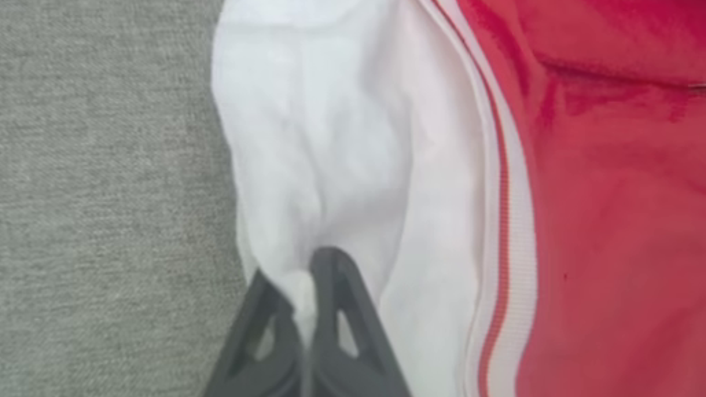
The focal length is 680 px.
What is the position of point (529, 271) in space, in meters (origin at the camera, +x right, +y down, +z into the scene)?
(0.043, 0.018, 0.167)

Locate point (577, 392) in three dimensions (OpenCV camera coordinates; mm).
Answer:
(56, 48, 167)

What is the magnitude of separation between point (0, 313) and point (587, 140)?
0.16 meters

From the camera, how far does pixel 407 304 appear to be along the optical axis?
0.16 metres

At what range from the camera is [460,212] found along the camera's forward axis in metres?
0.17

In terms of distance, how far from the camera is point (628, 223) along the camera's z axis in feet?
0.63

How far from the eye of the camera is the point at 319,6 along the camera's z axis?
0.525 feet

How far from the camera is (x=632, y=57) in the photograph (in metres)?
0.20

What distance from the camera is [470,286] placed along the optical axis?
164mm

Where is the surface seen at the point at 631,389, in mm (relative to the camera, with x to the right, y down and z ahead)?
(71, 49, 173)

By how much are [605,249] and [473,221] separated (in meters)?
0.04

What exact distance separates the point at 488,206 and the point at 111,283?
9.1 centimetres

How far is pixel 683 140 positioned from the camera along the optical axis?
0.683 feet

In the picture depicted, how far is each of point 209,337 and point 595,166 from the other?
0.12 m

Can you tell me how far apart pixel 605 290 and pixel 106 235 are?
5.02 inches

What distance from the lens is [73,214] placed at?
15.5cm

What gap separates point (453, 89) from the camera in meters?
0.18
